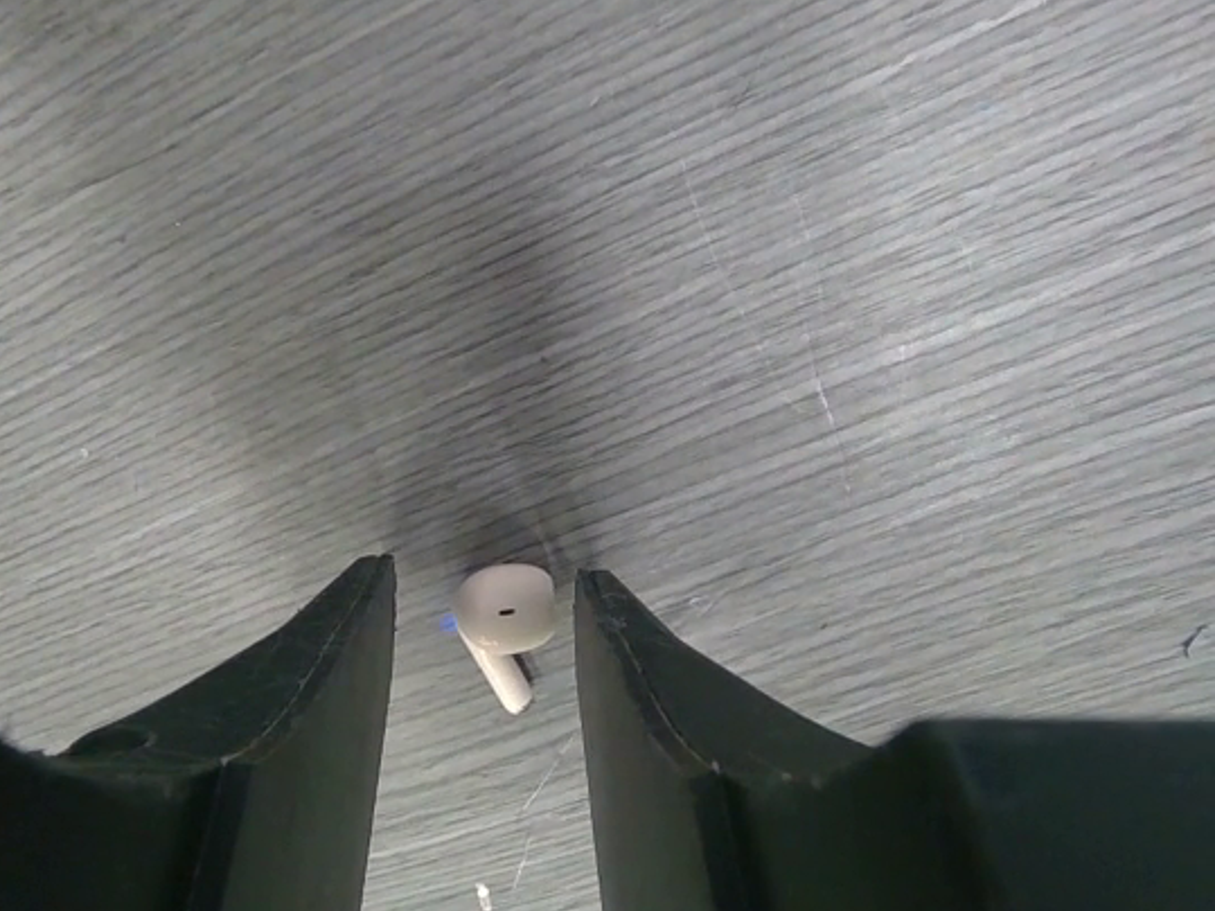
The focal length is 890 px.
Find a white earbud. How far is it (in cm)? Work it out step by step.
Location: (506, 600)
Edge pixels: (463, 639), (548, 639)
Apparent size = 548 − 463 = 85 px
Physical size ≈ 1.5 cm
Depth = focal length × physical size / apparent size = 890 × 1.5 / 85 = 15.7 cm
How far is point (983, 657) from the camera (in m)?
0.16
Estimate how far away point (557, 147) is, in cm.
12.7
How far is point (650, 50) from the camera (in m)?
0.12
